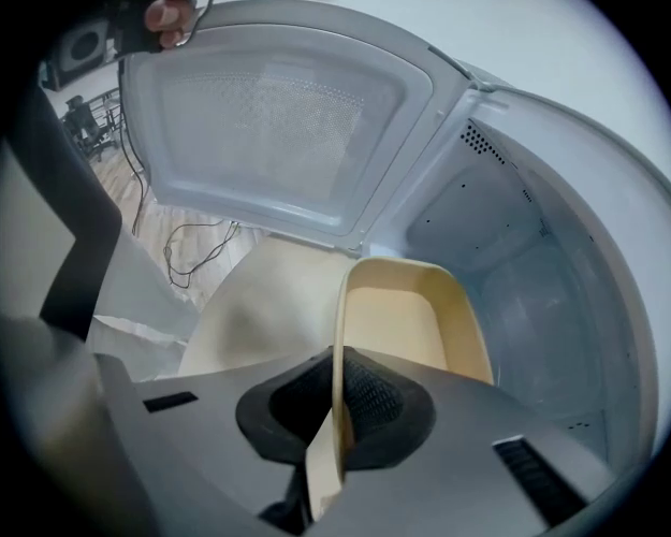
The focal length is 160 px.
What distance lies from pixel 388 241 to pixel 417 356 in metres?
0.15

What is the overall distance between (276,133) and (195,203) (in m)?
0.15

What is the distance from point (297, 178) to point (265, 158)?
0.04 m

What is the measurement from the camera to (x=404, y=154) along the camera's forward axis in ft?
0.40

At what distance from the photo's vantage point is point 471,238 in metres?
0.21

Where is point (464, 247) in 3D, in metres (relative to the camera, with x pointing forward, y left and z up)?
(0.226, -0.214, 0.035)

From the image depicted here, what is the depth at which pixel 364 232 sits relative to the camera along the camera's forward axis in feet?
0.69

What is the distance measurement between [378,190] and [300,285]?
0.487 feet

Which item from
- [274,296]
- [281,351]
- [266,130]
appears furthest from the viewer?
[274,296]

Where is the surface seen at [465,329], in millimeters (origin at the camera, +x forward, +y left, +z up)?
(124, -124, -59)

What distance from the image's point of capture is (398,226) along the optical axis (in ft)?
0.63

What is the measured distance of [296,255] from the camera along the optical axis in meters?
0.23

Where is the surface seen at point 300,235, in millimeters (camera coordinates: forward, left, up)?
(222, 50, 46)

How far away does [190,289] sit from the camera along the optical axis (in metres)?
0.75

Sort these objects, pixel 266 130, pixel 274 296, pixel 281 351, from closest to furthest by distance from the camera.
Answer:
pixel 266 130 → pixel 281 351 → pixel 274 296

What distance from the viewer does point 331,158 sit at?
0.460 feet

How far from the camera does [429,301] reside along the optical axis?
15.6cm

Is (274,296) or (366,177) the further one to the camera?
(274,296)

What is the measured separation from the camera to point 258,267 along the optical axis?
20.4cm

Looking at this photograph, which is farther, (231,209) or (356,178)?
(231,209)

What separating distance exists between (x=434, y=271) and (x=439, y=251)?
0.12 meters
